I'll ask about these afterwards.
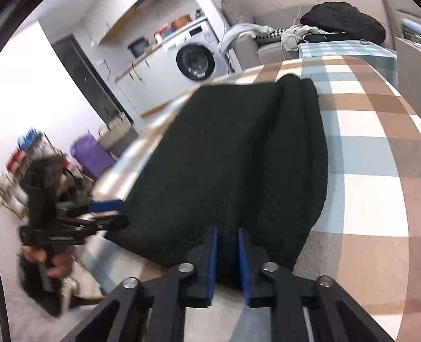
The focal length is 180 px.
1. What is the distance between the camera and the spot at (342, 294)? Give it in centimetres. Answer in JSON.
{"result_cm": 4.5}
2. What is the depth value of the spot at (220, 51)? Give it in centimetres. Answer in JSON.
{"result_cm": 150.5}
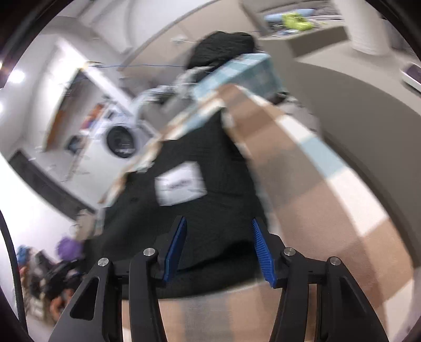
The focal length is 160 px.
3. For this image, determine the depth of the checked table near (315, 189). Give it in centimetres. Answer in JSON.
{"result_cm": 14.4}
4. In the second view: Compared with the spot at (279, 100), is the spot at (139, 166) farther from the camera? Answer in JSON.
{"result": false}
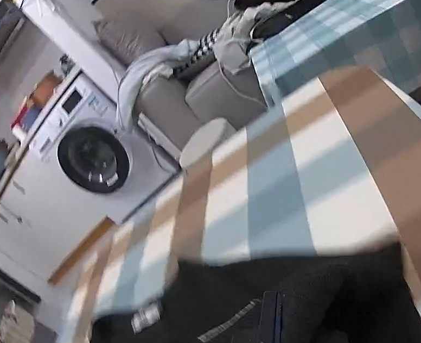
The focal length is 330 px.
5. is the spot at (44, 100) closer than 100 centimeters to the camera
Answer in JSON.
{"result": false}
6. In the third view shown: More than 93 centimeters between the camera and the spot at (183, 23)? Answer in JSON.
{"result": true}
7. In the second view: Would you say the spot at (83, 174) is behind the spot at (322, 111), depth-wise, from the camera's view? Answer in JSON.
{"result": true}
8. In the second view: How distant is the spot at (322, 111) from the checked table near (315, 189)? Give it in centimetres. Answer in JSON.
{"result_cm": 21.4}
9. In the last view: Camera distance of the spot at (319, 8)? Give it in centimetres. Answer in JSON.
{"result_cm": 119.7}
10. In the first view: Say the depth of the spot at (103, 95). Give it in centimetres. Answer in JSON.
{"result_cm": 248.5}
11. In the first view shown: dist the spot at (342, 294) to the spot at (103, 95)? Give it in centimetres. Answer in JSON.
{"result_cm": 334.3}
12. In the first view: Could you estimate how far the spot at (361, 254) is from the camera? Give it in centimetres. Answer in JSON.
{"result_cm": 9.1}
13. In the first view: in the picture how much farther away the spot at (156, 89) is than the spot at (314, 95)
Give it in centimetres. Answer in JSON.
{"result_cm": 214.7}
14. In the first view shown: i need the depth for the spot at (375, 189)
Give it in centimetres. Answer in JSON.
{"result_cm": 11.5}
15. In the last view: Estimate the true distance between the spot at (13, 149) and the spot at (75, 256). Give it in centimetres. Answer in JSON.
{"result_cm": 101.5}
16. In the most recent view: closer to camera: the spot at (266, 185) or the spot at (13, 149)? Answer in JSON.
{"result": "spot at (266, 185)"}
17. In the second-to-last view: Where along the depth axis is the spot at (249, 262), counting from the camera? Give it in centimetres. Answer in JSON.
{"result_cm": 14.2}
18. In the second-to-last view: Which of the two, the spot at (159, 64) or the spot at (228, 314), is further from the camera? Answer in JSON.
{"result": "spot at (159, 64)"}
